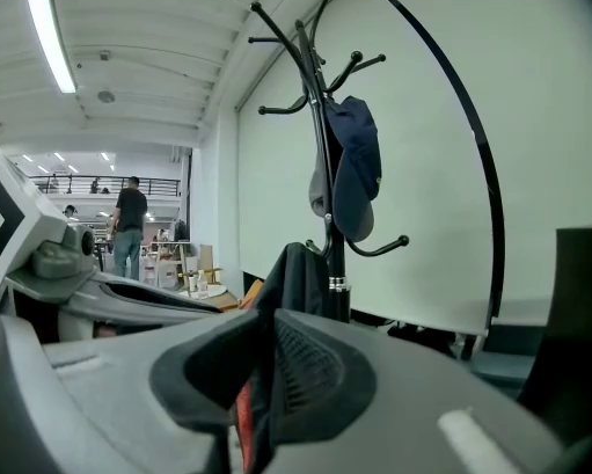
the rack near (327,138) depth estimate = 30 cm.
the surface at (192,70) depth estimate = 123 cm.
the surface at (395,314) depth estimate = 58 cm.
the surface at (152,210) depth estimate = 596 cm.
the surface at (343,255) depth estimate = 32 cm.
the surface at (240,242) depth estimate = 165 cm.
